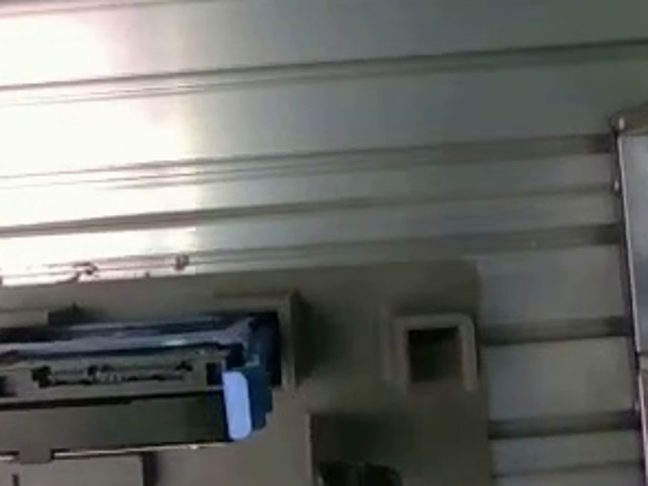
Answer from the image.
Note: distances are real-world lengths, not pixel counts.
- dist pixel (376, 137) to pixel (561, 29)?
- 9.5 cm.
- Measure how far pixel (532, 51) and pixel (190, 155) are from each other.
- 15.7 cm.
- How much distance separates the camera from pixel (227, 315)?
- 34.7 cm.
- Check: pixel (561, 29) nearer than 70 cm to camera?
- Yep.
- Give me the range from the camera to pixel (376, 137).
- 37.8 cm.
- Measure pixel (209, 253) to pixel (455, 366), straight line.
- 11.4 cm.
